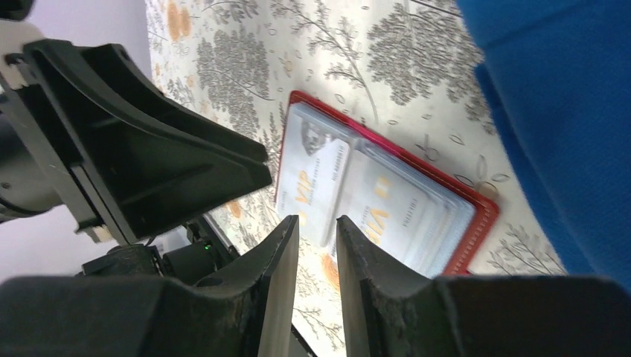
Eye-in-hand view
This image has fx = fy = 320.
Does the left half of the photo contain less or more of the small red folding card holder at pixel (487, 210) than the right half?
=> less
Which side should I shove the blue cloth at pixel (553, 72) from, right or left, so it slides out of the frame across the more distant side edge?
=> right
